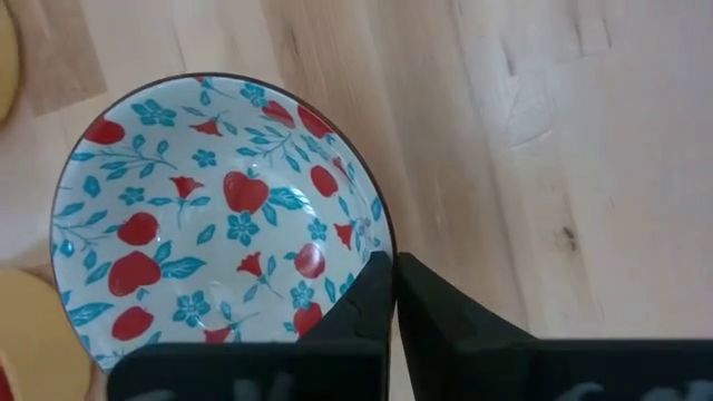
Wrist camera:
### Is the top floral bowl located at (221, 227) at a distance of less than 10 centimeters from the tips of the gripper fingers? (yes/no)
Yes

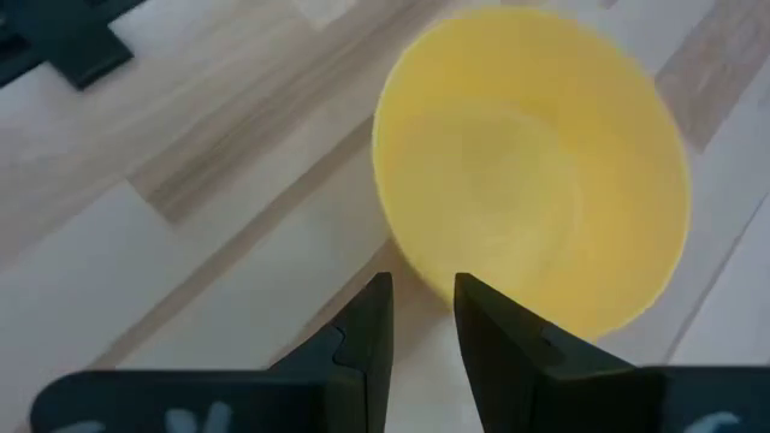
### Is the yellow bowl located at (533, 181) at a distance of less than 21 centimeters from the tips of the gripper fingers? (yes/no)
Yes

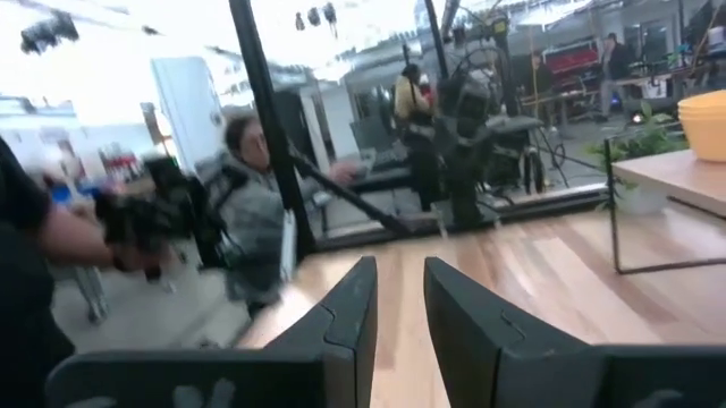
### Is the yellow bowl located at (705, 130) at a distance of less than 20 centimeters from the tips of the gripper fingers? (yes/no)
No

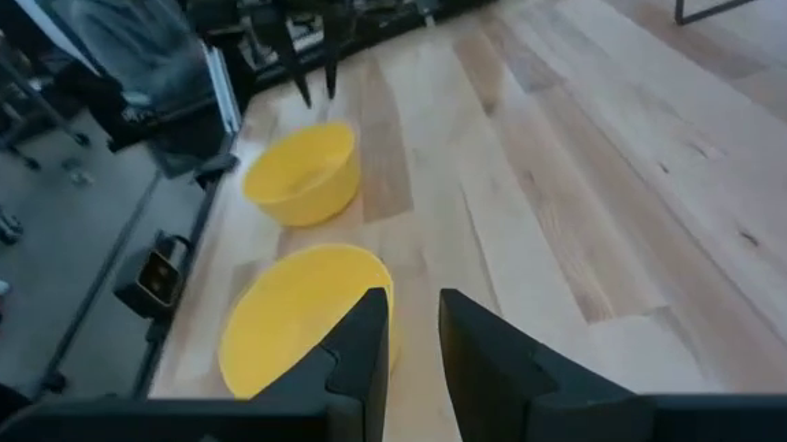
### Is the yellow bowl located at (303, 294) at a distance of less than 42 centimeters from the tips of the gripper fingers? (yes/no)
Yes

